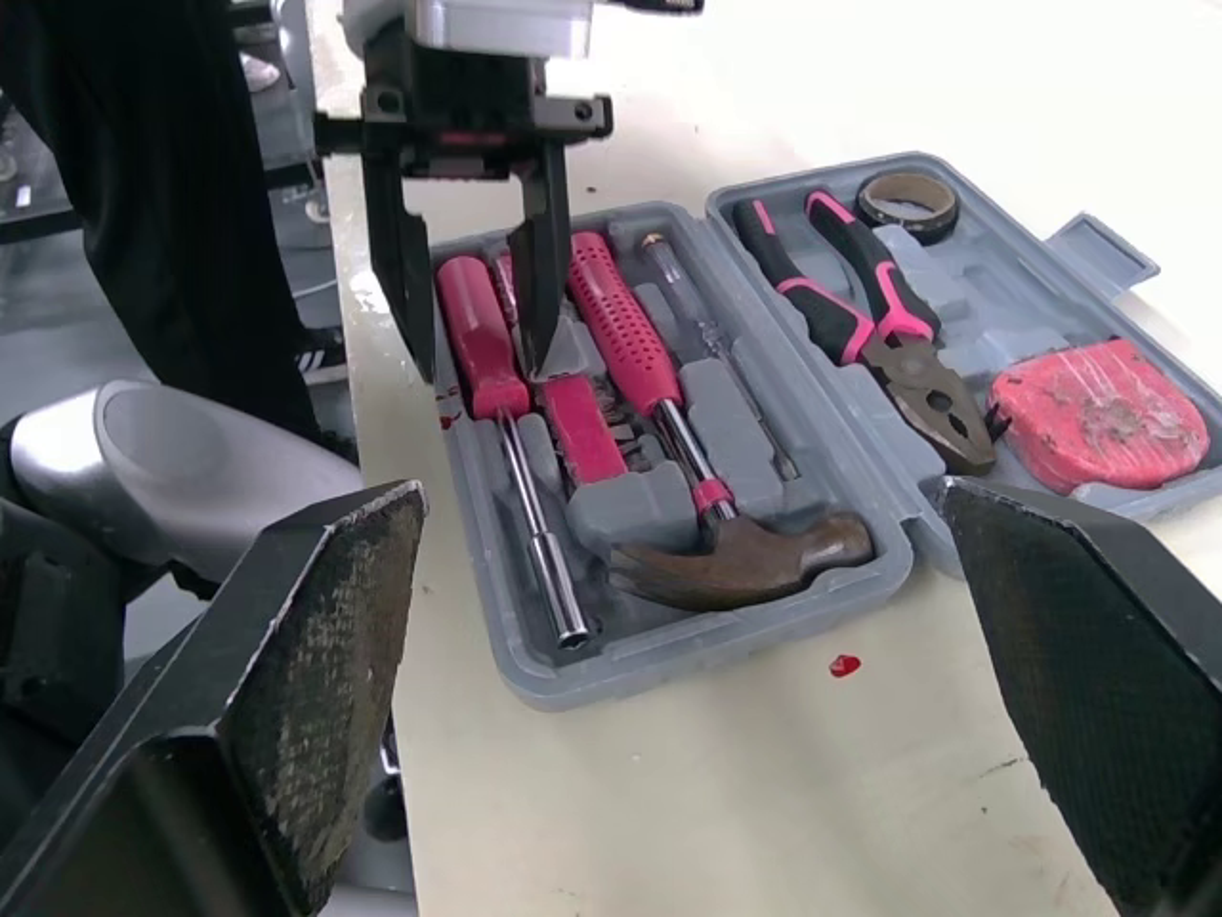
Question: Shifting the dark tape roll which way, left or right in the camera view, would widen the horizontal gap between it and the red handle?
Answer: right

Question: To nest the dark tape roll onto the red handle, which horizontal direction must the dark tape roll move as the camera sees it: right or left?
Answer: left

